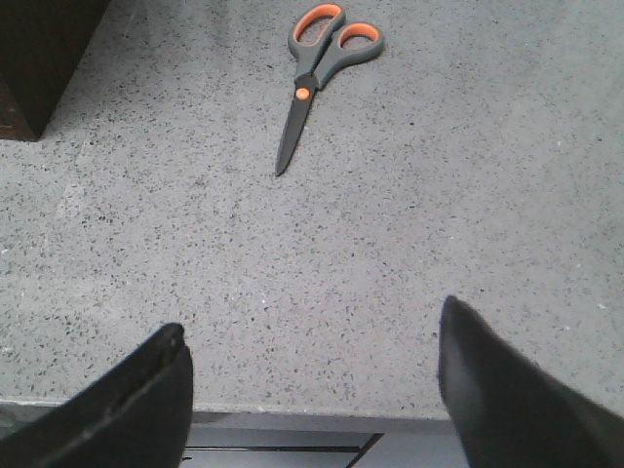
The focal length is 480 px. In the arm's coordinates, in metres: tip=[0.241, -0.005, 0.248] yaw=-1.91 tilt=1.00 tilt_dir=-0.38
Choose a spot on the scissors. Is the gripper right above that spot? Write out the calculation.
Scissors: at (324, 58)
Spot straight below the gripper: (304, 467)
Gap right in the image ≈ 0.016 m
Gap up in the image ≈ 0.301 m
Image right, in the arm's axes = (cos(yaw), sin(yaw)) = (cos(-1.91), sin(-1.91)) = (-0.333, -0.943)
Image up, in the arm's axes = (-sin(yaw), cos(yaw)) = (0.943, -0.333)
Move = gap right * image right + gap up * image up = 0.016 * (-0.333, -0.943) + 0.301 * (0.943, -0.333) = (0.279, -0.115) m
Target = tip + move = (0.241, -0.005) + (0.279, -0.115) = (0.520, -0.120) m
Length of the move = sqrt(0.279^2 + (-0.115)^2) = 0.302 m
Lined up (within 0.02 m)? 0.302 >= 0.02, so no
